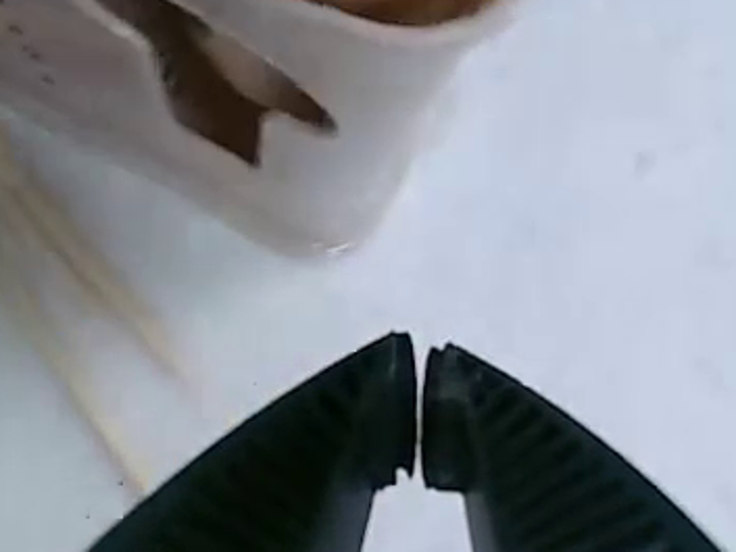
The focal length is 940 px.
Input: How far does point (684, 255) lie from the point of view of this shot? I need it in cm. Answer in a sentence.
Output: From the lens, point (684, 255) is about 28.0 cm away.
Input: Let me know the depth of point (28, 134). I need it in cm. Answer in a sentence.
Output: The distance between the lens and point (28, 134) is 27.1 cm.
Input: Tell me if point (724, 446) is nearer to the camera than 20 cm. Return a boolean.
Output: False
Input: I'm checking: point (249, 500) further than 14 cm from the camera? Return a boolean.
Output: False
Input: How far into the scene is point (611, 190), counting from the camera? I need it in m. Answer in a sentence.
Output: From where the picture was taken, point (611, 190) is about 0.282 m away.
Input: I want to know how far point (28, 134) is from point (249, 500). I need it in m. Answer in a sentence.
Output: The straight-line distance between point (28, 134) and point (249, 500) is 0.195 m.
